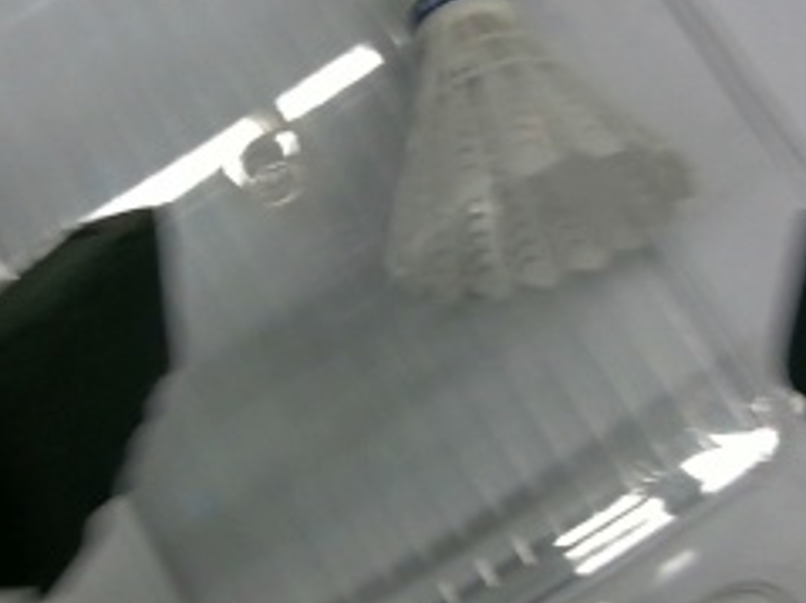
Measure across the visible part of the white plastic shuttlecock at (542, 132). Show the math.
True size ≈ 6.5 cm
Endpoints: (415, 120), (667, 144)
Size in pixels = √((667 − 415)² + (144 − 120)²) = 253 px
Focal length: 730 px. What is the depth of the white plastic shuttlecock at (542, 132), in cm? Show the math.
Depth = focal length × true size ÷ size in pixels = 730 × 6.5 ÷ 253 = 18.8 cm
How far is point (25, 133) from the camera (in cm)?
19.7
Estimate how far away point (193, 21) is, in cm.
19.9
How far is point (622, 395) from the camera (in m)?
0.182
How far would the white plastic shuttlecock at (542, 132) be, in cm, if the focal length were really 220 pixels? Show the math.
Depth = focal length × true size ÷ size in pixels = 220 × 6.5 ÷ 253 = 5.7 cm
